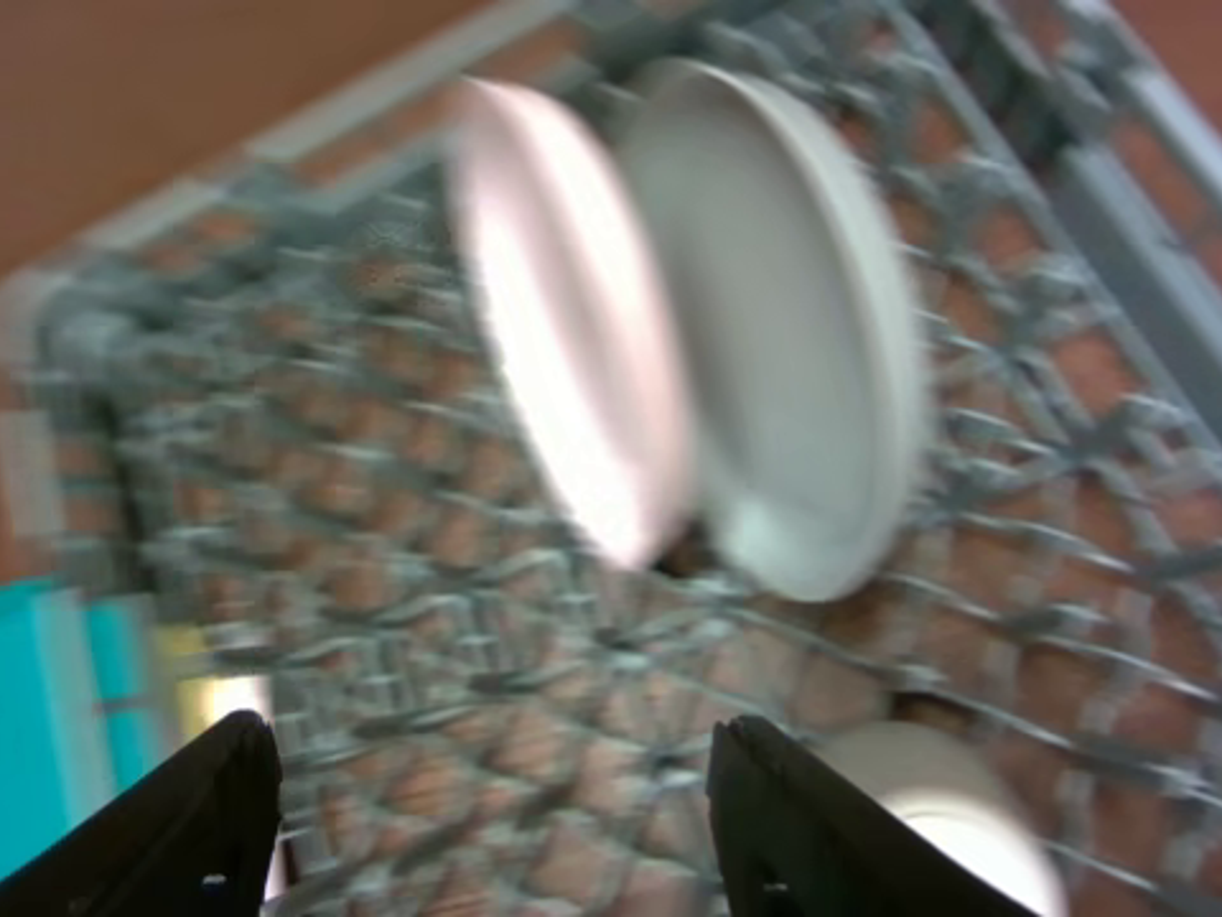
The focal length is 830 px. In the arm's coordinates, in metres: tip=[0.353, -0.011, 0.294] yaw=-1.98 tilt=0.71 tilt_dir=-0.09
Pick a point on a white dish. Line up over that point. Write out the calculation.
White dish: pixel (762, 207)
Spot straight below the gripper: (668, 685)
Offset right in the picture: about 0.046 m
Offset up in the picture: about 0.153 m
Picture right, in the arm's axes = (cos(yaw), sin(yaw)) = (cos(-1.98), sin(-1.98)) = (-0.398, -0.917)
Picture up, in the arm's axes = (-sin(yaw), cos(yaw)) = (0.917, -0.398)
Move = offset right * picture right + offset up * picture up = 0.046 * (-0.398, -0.917) + 0.153 * (0.917, -0.398) = (0.122, -0.103) m
Goal = tip + move = (0.353, -0.011) + (0.122, -0.103) = (0.475, -0.114) m
Distance to move = sqrt(0.122^2 + (-0.103)^2) = 0.160 m
Already lined up (within 0.02 m)? 0.160 >= 0.02, so no
